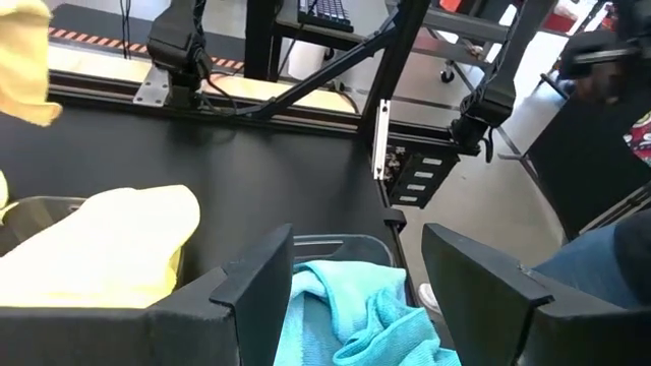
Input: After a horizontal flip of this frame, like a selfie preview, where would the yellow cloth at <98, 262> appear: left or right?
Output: right
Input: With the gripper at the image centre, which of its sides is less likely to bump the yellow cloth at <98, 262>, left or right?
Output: right
